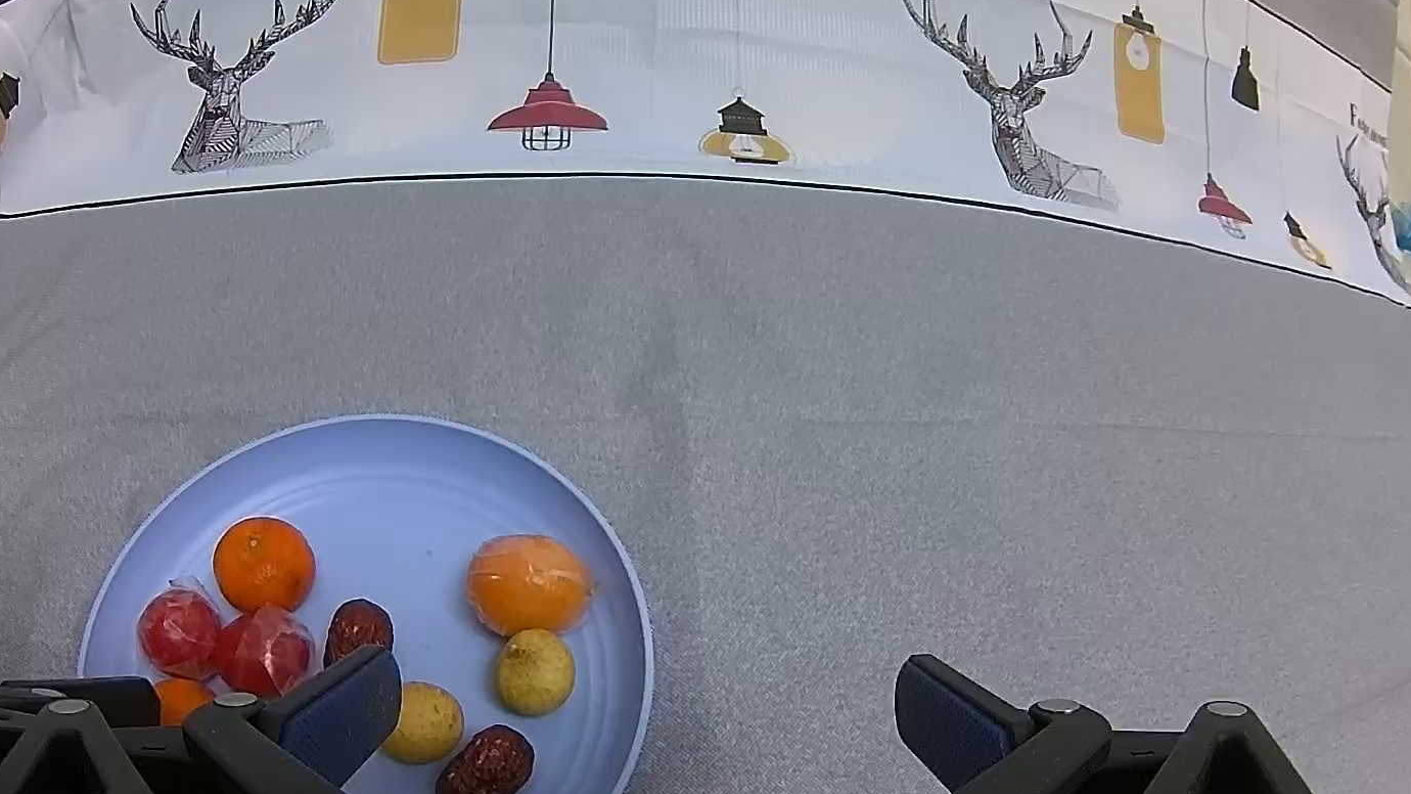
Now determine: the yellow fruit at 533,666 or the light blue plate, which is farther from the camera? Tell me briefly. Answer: Probably the light blue plate.
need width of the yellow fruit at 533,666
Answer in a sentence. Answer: I'd say 0.025 m.
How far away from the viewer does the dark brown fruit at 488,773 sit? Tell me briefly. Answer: Depth: 0.209 m.
